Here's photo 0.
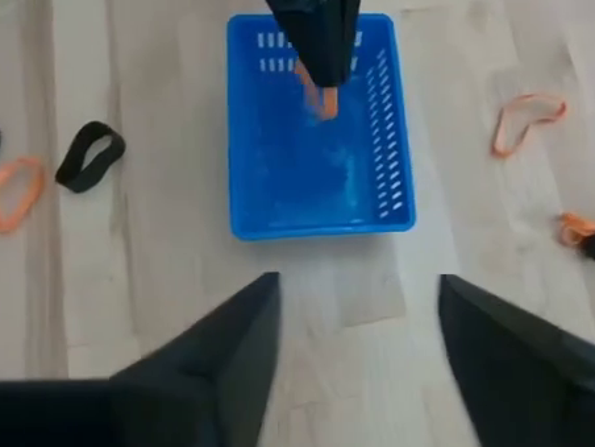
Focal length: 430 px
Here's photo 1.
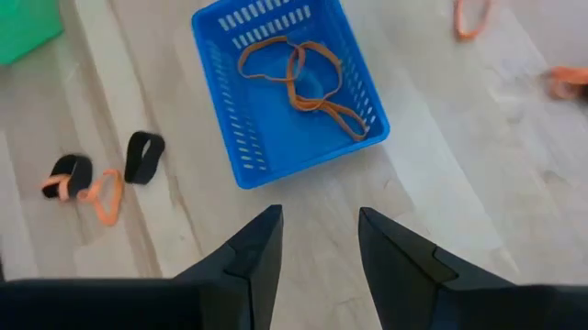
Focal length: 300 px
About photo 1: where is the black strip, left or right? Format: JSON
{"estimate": "left"}
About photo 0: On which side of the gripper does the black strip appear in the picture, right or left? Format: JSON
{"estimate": "left"}
